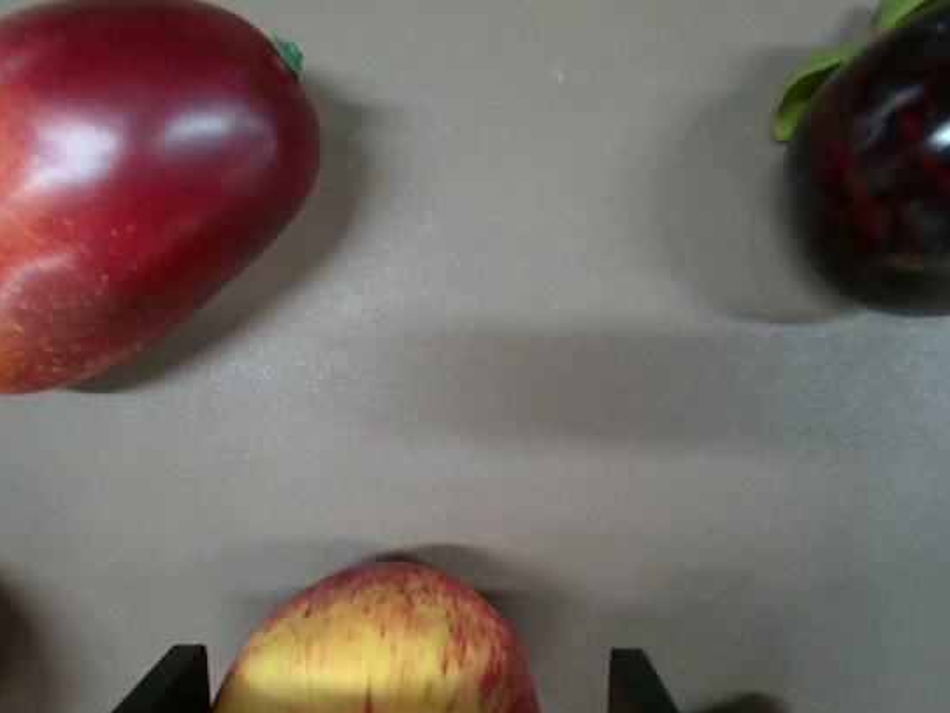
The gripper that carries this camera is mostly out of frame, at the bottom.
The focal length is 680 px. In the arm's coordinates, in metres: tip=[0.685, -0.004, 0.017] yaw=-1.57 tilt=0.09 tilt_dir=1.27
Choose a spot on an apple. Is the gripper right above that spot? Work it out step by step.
Apple: pixel (378, 710)
Spot straight below the gripper: (408, 686)
Error right in the image ≈ 0.000 m
Error up in the image ≈ 0.013 m, after correcting for the viewing angle (in raw pixels, the point is below the landing spot)
Image right, in the arm's axes = (cos(yaw), sin(yaw)) = (cos(-1.57), sin(-1.57)) = (0.001, -1.000)
Image up, in the arm's axes = (-sin(yaw), cos(yaw)) = (1.000, 0.001)
Move = error right × image right + error up × image up = 0.000 × (0.001, -1.000) + 0.013 × (1.000, 0.001) = (0.013, 0.000) m
Target = tip + move = (0.685, -0.004) + (0.013, 0.000) = (0.698, -0.004) m
Distance to move = √(0.013² + 0.000²) = 0.013 m
Lined up (within 0.02 m)? 0.013 < 0.02, so yes
